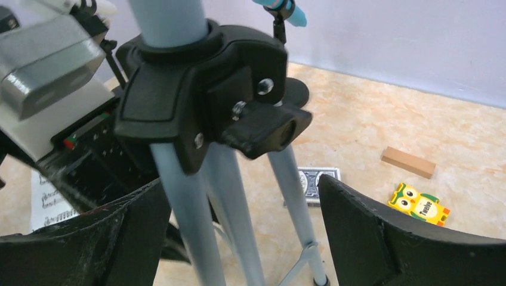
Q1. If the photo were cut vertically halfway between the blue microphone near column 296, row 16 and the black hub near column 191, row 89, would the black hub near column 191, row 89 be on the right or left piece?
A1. Left.

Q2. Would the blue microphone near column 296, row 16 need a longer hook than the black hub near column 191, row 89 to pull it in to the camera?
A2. Yes.

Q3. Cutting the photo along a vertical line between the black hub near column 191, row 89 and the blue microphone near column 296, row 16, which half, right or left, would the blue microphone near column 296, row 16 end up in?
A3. Right.

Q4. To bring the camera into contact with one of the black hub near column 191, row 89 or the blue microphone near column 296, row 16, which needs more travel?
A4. The blue microphone.

